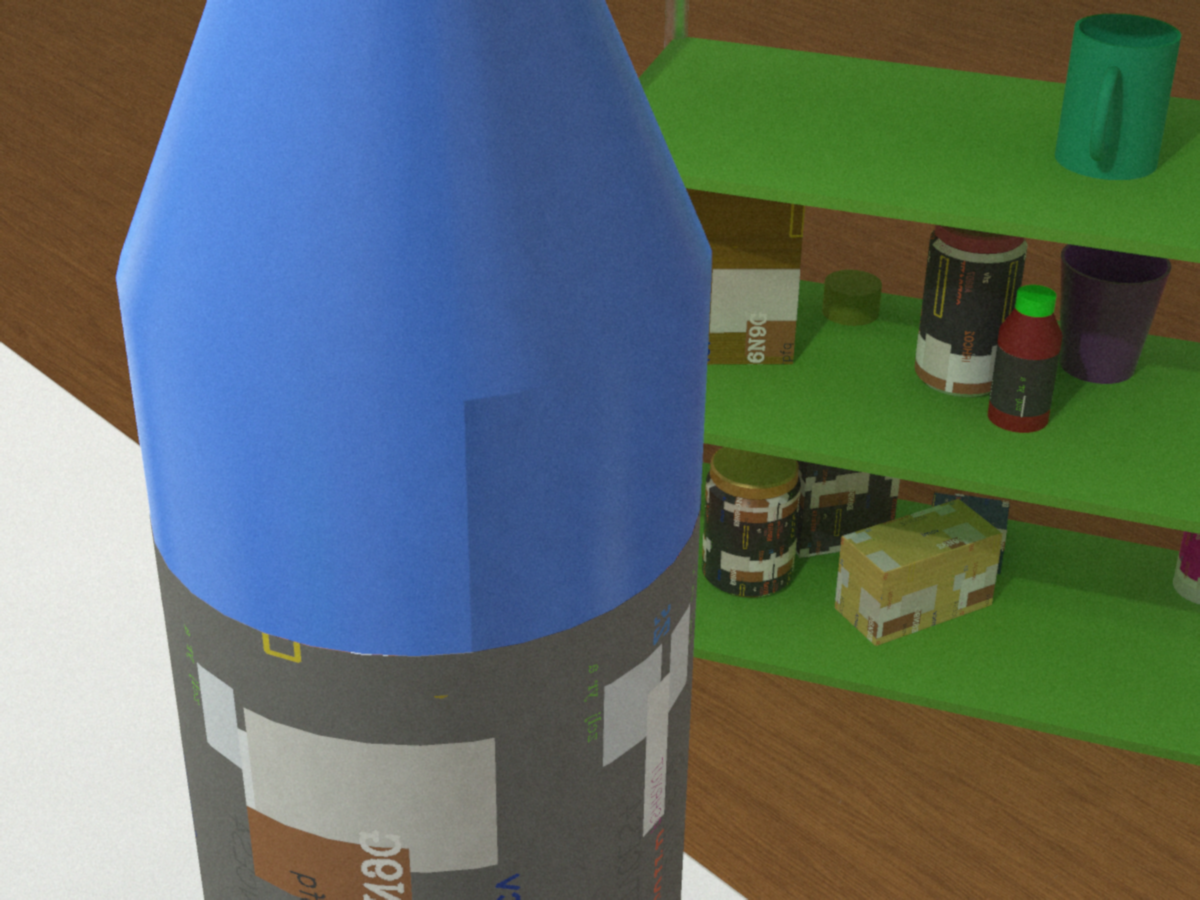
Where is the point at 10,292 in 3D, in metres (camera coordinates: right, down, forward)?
(-0.690, -0.184, 2.157)

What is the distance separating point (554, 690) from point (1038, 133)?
1.288m

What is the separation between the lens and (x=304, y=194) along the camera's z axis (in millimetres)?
204

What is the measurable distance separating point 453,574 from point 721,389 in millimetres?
1320

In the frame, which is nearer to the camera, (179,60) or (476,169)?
(476,169)

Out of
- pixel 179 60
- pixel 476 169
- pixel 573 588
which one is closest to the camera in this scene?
pixel 476 169

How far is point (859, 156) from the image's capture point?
55.06 inches

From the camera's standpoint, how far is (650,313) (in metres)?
0.218

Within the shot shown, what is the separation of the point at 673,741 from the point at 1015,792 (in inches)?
49.46

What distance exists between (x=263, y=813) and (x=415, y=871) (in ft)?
0.072

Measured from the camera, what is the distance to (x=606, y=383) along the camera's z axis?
0.215 meters

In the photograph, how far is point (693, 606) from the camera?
25.9cm

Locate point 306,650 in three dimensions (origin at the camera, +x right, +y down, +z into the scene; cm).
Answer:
(-3.6, 2.5, 22.7)

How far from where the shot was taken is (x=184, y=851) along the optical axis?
405 millimetres

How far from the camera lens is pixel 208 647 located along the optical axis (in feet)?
0.780

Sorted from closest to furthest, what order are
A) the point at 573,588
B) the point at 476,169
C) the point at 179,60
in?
the point at 476,169 < the point at 573,588 < the point at 179,60

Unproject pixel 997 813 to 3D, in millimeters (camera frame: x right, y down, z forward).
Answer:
(310, 283, 1435)

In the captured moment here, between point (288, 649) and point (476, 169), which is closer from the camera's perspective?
point (476, 169)

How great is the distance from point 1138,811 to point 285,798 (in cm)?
130.4

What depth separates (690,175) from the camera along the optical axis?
1365 millimetres

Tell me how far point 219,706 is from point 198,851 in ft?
0.138

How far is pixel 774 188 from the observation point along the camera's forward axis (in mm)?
1347

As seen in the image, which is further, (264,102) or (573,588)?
(573,588)
